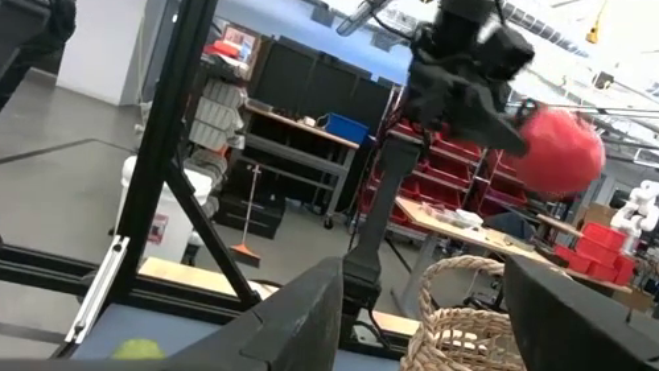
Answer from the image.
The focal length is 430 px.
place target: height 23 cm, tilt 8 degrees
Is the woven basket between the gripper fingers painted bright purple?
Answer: No, the woven basket is a natural tan colour.
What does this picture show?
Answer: It shows a robot workspace seen from a gripper's camera, with a wicker basket, a black robot arm and a blurry red round object in a large workshop.
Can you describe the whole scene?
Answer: Dark gripper fingers reach in from the bottom of the view, with a wicker basket between them and a black robot arm beyond. Behind them is a workshop with workbenches, storage bins, a broom and a white bucket. The ceiling has exposed ducts and bright lights.
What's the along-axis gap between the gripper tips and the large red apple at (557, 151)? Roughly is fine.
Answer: About 0.28 m.
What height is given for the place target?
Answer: The height given for the place target is 23 cm.
